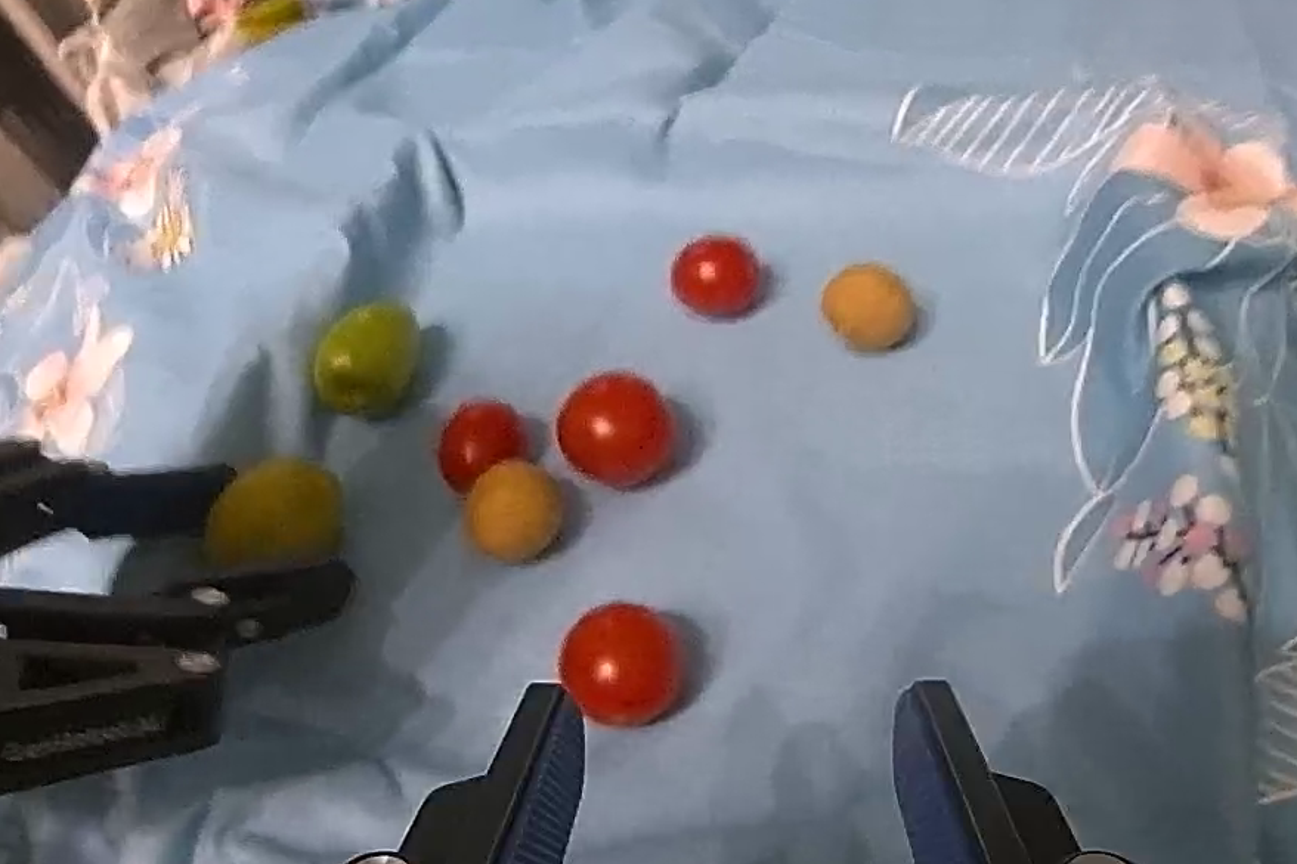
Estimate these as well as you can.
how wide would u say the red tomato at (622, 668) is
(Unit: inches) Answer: 1.1 in.
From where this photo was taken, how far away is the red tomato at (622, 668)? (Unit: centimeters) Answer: 19.1 cm.
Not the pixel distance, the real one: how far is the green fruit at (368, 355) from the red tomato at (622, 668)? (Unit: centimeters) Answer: 14.5 cm.
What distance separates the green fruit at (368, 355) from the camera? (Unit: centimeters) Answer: 26.9 cm.
